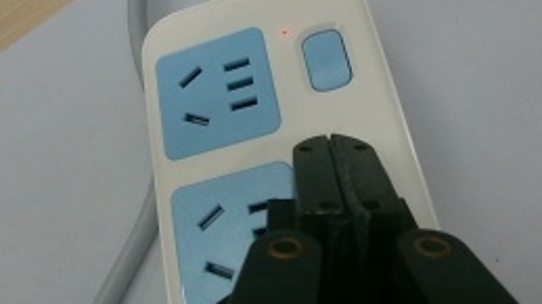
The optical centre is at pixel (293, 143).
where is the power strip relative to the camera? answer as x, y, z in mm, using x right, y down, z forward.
(-7, -11, 127)
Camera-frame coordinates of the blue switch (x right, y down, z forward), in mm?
(9, -24, 128)
